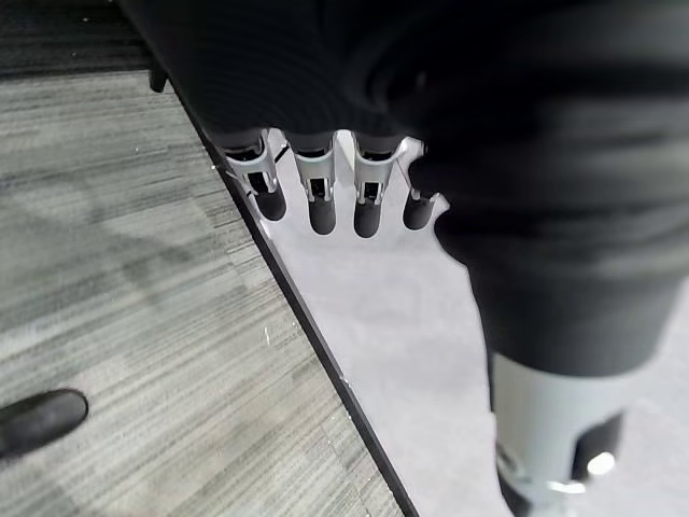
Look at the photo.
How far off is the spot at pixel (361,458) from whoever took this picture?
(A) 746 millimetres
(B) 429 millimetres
(A)
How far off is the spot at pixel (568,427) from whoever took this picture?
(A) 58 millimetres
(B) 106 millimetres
(A)
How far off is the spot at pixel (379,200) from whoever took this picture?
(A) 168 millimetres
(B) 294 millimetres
(A)
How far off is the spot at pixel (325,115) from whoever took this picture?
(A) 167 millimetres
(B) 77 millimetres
(B)
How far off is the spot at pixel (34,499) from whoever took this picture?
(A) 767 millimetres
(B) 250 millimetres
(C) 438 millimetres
(C)
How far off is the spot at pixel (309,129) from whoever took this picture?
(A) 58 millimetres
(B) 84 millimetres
(B)
